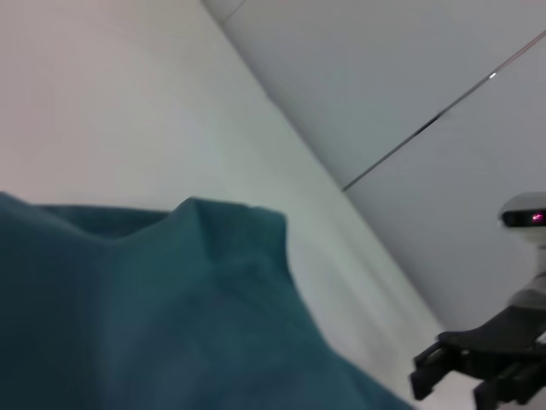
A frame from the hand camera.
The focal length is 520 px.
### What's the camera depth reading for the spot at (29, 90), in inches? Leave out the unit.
13.6

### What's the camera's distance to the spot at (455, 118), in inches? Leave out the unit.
32.0

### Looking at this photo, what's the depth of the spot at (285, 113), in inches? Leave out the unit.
36.5

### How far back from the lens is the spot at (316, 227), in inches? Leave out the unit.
24.9

